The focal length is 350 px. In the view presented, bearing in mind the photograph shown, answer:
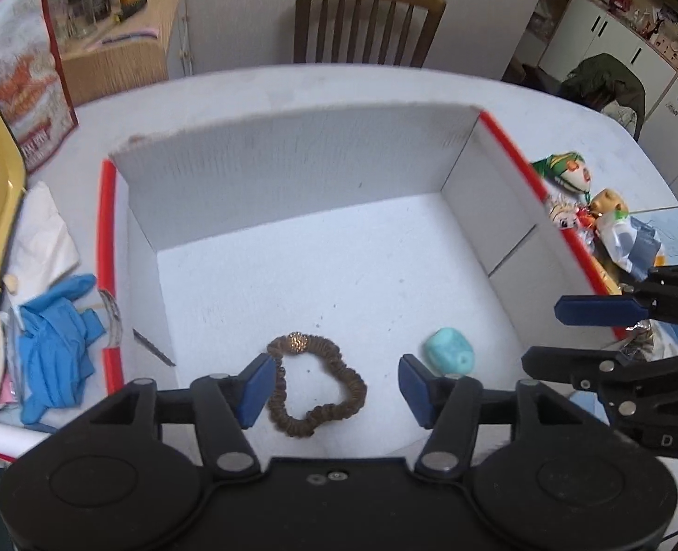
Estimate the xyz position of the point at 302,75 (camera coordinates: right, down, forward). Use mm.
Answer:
(-49, -264, 403)

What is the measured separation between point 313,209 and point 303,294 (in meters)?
0.077

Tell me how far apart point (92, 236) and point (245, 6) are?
0.905 metres

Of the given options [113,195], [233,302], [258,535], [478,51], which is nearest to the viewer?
[258,535]

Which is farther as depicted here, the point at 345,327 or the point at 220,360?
the point at 345,327

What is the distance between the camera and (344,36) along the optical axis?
0.878 metres

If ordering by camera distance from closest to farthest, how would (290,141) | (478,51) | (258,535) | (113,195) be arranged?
(258,535)
(113,195)
(290,141)
(478,51)

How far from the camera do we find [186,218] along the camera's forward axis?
9.46 inches

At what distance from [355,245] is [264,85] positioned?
25.8cm

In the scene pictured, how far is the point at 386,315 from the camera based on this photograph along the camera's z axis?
26.1 cm

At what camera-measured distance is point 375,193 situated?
301 mm

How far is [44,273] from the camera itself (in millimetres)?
222

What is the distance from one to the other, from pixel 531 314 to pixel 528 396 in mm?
198

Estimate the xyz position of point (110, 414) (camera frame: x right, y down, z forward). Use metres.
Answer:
(-0.059, 0.036, 0.070)

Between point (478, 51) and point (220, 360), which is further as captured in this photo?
point (478, 51)

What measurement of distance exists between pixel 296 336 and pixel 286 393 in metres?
0.039

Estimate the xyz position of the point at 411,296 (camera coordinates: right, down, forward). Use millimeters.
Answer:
(57, 16, 272)

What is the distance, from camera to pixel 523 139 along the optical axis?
42.5 centimetres

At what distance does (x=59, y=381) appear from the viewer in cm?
17.4

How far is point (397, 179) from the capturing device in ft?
0.964

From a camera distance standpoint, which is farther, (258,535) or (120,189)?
(120,189)

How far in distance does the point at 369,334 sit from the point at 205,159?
0.168m

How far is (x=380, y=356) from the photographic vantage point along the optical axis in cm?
24.5
